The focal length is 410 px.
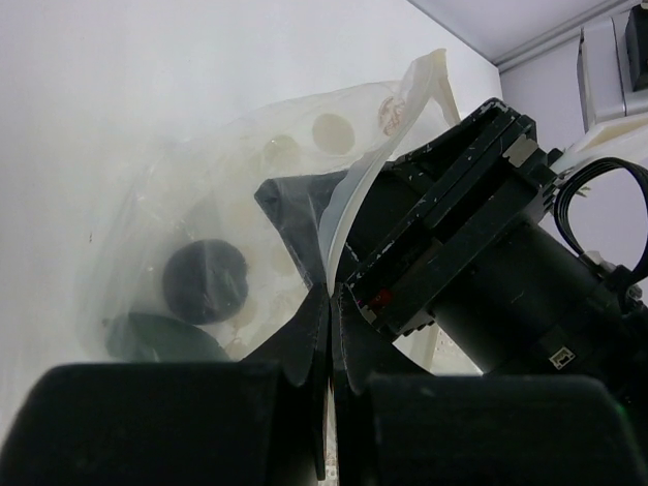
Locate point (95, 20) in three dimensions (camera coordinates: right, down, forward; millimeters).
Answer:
(-181, -177, 318)

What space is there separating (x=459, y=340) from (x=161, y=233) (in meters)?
0.254

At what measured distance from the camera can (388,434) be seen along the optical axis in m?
0.031

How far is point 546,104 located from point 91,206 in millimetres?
847

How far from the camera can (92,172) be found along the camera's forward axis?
29.8 centimetres

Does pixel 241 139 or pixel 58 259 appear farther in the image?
pixel 241 139

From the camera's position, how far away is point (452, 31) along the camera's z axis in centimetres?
75.1

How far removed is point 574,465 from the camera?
0.029 m

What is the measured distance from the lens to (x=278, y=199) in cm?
19.2

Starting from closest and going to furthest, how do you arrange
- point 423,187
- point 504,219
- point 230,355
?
point 504,219
point 423,187
point 230,355

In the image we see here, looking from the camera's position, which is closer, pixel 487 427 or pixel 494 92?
pixel 487 427

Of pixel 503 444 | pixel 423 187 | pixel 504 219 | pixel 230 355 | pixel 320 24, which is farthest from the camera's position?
pixel 320 24

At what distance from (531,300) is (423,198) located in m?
0.049

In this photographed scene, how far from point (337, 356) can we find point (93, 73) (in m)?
0.328

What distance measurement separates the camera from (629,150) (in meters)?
0.143

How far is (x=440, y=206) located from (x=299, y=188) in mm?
72

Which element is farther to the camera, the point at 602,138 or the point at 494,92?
the point at 494,92

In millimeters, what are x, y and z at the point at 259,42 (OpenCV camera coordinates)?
(-68, -212, 425)

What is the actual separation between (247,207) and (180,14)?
0.618ft

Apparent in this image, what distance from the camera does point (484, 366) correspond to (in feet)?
0.474

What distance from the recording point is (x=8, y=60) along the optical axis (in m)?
0.276

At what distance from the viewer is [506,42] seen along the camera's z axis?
0.811 meters

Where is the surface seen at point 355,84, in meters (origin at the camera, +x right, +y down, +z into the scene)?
(0.040, -0.204, 0.517)
